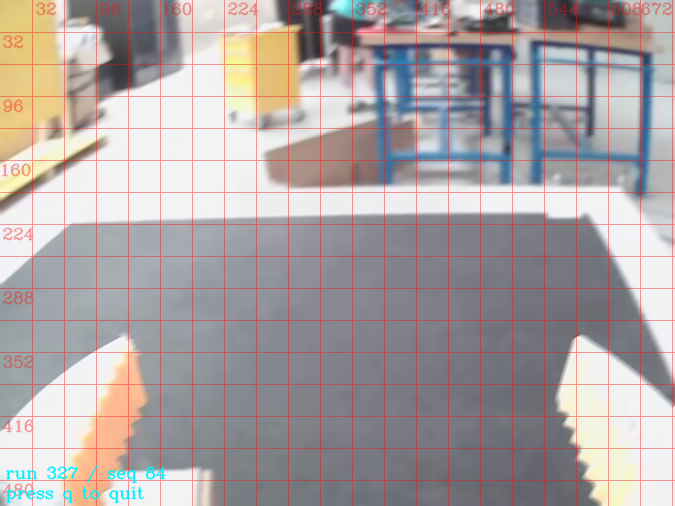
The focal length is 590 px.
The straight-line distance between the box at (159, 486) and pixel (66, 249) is 747 millimeters.
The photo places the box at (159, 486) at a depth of 340 millimeters.
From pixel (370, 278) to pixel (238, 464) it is 363 millimeters.
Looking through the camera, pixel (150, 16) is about 6398 millimeters away.
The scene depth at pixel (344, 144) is 3301 millimeters.
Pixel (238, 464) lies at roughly 481 millimeters from the camera.
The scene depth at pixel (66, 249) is 954 millimeters.
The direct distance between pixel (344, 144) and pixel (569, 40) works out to 1444 millimeters.
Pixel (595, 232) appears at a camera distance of 860 millimeters.
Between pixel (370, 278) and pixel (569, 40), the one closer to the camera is pixel (370, 278).
